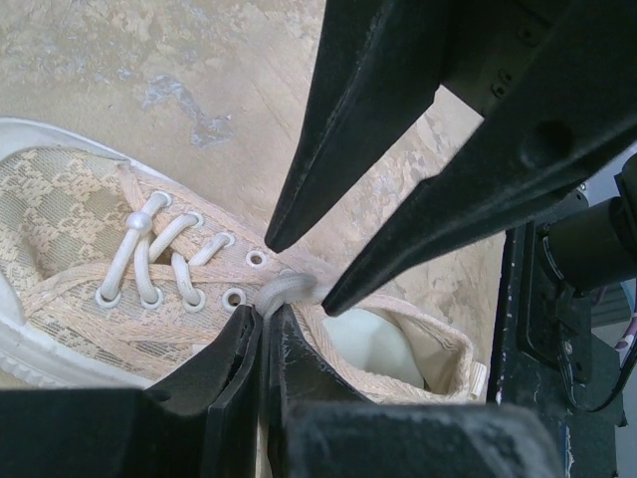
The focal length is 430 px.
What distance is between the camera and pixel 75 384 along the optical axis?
154 millimetres

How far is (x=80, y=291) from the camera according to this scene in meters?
0.148

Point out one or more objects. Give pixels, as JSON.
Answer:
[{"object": "lace", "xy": [285, 291]}]

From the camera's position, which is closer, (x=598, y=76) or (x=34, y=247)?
(x=598, y=76)

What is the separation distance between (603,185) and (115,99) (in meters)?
0.488

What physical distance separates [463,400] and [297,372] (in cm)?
11.0

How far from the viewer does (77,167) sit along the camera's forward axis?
165 millimetres

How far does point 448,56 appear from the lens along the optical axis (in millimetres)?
127

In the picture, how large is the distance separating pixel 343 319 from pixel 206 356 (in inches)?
4.29

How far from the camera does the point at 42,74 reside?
222 mm

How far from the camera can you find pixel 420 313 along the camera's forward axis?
191 mm

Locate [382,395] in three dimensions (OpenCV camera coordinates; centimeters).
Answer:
(2.5, 6.2, 17.1)

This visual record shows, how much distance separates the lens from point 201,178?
0.810 ft

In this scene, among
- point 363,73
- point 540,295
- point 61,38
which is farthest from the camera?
point 540,295

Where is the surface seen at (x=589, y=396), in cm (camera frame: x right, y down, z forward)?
(20.5, 11.9, 33.4)

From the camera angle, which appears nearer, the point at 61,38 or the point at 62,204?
the point at 62,204

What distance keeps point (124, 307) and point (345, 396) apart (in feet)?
0.356

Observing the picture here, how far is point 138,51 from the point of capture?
0.259 m
